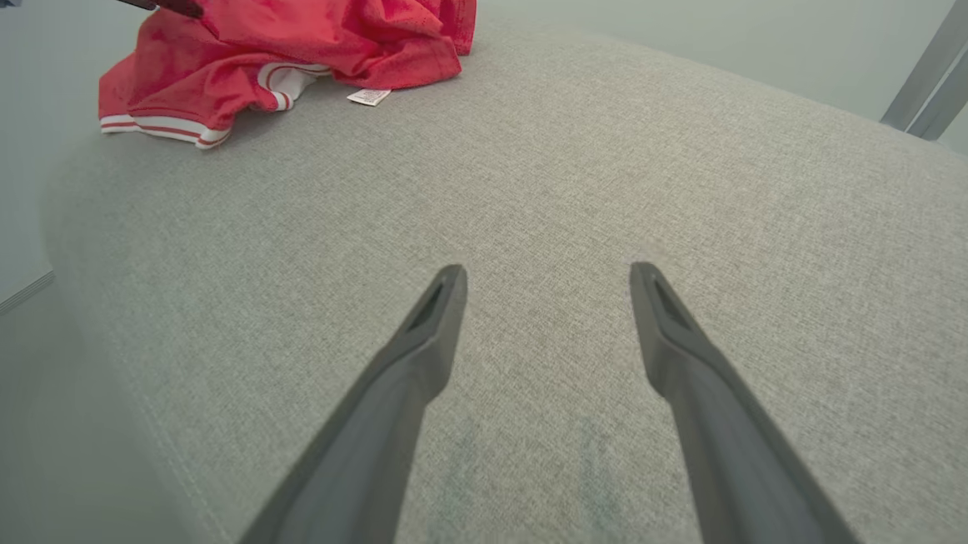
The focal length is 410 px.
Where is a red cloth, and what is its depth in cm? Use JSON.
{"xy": [309, 17], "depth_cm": 31.2}
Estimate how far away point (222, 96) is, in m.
0.282
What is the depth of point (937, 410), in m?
0.161
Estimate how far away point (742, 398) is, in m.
0.068
